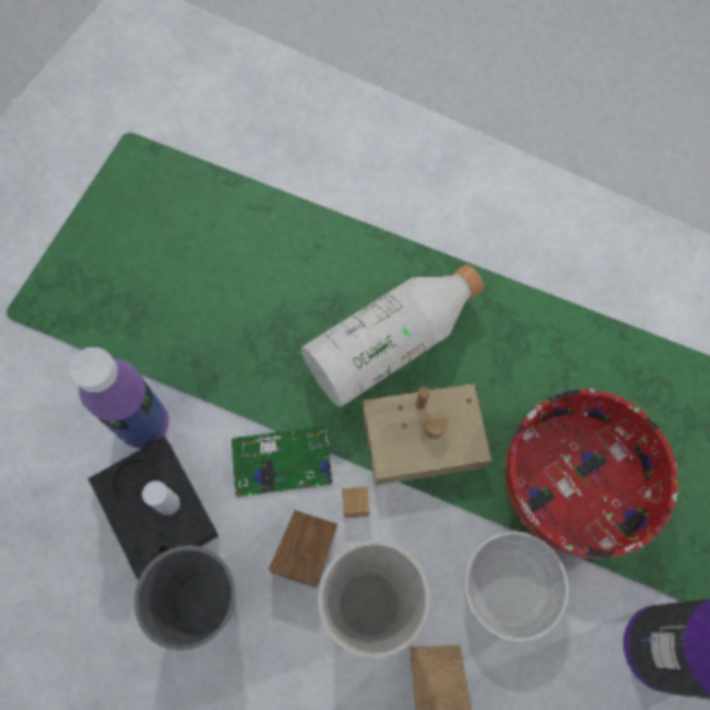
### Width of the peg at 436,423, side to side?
0.8 in

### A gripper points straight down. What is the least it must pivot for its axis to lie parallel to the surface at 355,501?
89 degrees

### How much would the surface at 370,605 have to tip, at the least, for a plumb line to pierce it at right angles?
0 degrees

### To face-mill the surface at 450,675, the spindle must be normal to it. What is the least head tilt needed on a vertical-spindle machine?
45 degrees

